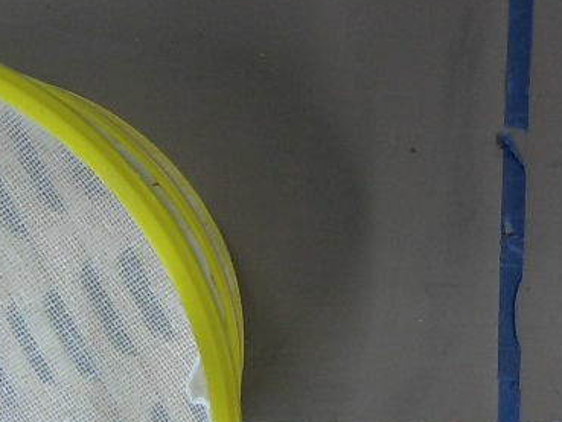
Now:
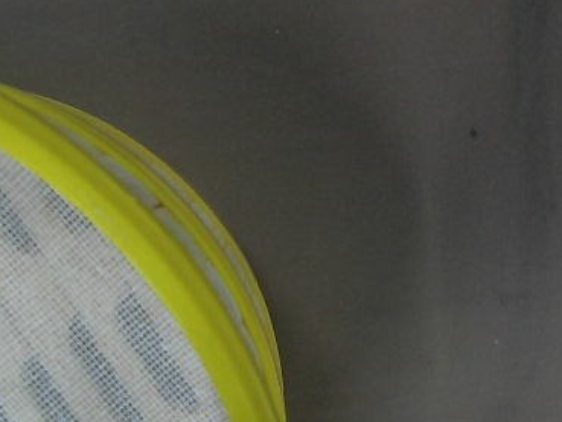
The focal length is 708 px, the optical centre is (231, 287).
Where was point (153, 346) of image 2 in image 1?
[143, 288]
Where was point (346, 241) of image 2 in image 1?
[305, 229]
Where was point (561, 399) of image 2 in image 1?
[469, 373]
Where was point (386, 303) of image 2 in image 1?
[333, 282]
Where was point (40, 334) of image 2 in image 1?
[55, 277]
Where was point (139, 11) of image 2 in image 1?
[152, 29]
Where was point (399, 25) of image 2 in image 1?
[360, 58]
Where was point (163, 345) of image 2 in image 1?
[151, 287]
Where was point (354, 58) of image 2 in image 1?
[321, 82]
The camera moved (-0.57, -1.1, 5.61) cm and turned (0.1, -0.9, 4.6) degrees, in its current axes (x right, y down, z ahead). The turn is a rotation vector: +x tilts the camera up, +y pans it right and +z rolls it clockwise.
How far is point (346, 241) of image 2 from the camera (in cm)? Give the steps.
In image 1: (305, 229)
Lens distortion: small
Without the rotation = (305, 229) rotated by (-0.1, 0.9, -4.6) degrees = (311, 224)
Shift in x = 311 - 346 = -35 px
Pixels from centre = 311 - 231 = 80 px
Depth = (focal length * move right - pixels from centre * move ahead) / shift = (708 * (-0.57) - 80 * 5.61) / (-35) = (-403.56 - 448.8) / (-35) = -852.36 / (-35) = 24.4 cm
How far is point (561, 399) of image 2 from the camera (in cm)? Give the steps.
In image 1: (469, 373)
Lens distortion: small
Without the rotation = (469, 373) rotated by (-0.1, 0.9, -4.6) degrees = (488, 355)
Shift in x = 488 - 561 = -73 px
Pixels from centre = 488 - 231 = 257 px
Depth = (focal length * move right - pixels from centre * move ahead) / shift = (708 * (-0.57) - 257 * 5.61) / (-73) = (-403.56 - 1441.77) / (-73) = -1845.33 / (-73) = 25.3 cm
